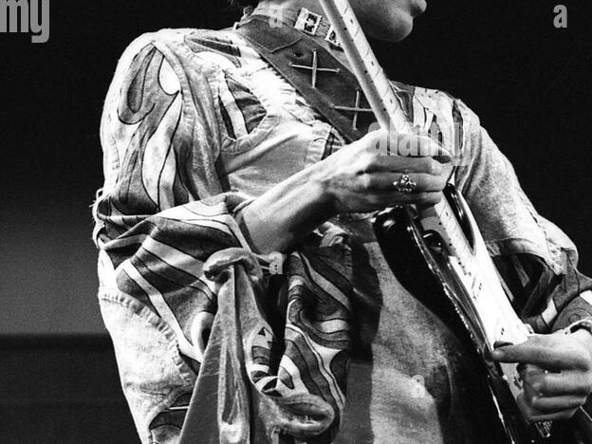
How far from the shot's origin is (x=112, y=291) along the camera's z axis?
2566mm

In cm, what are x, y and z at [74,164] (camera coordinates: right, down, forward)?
(-38, -10, 301)

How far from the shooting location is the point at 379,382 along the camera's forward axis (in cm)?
254

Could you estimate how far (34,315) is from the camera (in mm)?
2975

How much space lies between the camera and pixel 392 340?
2561 mm

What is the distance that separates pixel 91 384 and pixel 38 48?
59 cm

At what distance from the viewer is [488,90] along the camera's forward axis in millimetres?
2952

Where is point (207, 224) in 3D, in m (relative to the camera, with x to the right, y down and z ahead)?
(-0.13, 0.00, 2.51)

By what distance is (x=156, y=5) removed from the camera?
3.01 metres

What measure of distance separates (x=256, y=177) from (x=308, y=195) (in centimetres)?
16

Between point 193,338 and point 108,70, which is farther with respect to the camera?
point 108,70

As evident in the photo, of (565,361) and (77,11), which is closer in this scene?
(565,361)

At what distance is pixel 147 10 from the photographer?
3013 mm

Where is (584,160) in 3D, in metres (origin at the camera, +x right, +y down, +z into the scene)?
(0.50, -0.11, 2.96)

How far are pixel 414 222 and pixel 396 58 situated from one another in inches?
18.2

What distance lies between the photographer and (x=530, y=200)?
285 cm

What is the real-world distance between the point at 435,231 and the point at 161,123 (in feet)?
1.44

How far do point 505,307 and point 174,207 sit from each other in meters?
0.51

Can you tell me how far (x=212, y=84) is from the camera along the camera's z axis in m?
2.61

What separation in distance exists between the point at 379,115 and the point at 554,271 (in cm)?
40
